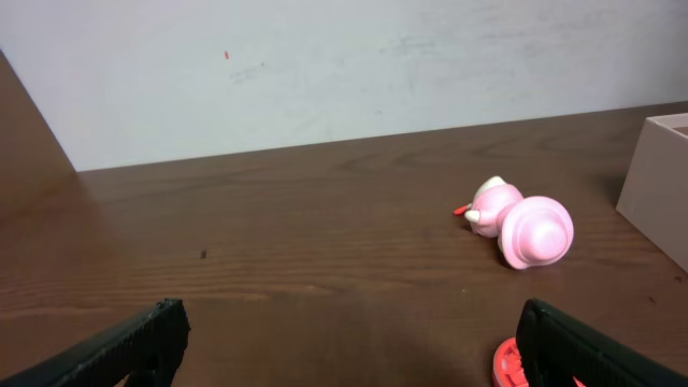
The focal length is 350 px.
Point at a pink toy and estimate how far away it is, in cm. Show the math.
Location: (531, 225)
Edge pixels: (482, 186), (561, 257)
Apparent size = sqrt((561 - 482)^2 + (257 - 186)^2) = 106 px
Physical size ≈ 9.6 cm
Depth = focal length * physical size / apparent size = 350 * 9.6 / 106 = 31.7 cm
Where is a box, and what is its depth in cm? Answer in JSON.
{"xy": [653, 200], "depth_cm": 32.6}
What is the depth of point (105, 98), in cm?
59.4
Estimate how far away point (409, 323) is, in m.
0.287
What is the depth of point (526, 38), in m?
0.519
